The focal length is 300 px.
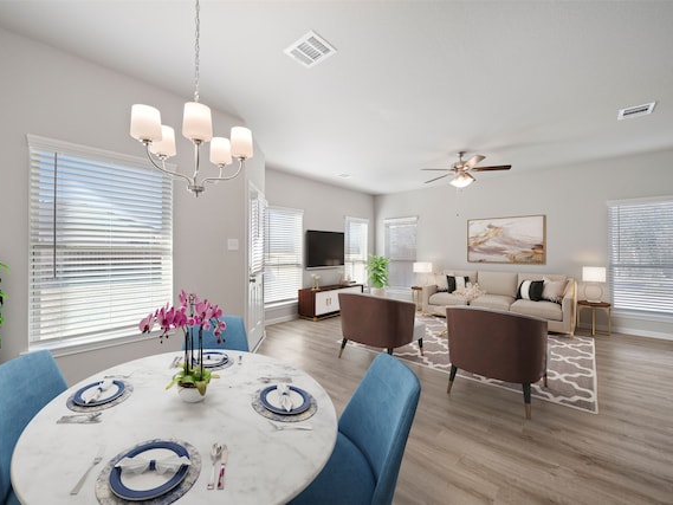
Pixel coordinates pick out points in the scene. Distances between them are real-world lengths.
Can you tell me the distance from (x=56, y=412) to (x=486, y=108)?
379 centimetres

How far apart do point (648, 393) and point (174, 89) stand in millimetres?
5246

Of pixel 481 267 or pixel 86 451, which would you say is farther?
pixel 481 267

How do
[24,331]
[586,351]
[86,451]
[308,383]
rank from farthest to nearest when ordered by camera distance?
[586,351] → [24,331] → [308,383] → [86,451]

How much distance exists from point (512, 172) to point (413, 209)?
224cm

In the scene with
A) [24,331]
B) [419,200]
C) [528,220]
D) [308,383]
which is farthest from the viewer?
[419,200]

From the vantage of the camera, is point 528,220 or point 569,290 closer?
point 569,290

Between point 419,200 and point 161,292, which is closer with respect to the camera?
point 161,292

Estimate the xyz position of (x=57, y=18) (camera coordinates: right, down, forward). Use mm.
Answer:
(-1781, -1503, 2004)

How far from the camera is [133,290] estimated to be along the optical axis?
266 centimetres

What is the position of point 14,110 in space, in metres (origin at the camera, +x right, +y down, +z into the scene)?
(-2.18, -0.97, 2.14)

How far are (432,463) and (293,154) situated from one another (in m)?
4.16

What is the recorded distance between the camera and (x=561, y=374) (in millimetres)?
3110

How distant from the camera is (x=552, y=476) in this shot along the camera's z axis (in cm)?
174

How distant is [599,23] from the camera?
6.00ft

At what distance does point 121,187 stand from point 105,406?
78.5 inches

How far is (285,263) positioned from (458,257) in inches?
145

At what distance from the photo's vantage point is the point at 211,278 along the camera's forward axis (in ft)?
10.3

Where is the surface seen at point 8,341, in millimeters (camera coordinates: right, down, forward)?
(-2206, 601, 2130)

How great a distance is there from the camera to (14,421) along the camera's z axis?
1273 mm

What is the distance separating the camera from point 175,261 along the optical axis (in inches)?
113

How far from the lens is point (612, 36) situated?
6.35 ft

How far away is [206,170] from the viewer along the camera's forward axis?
3117 millimetres
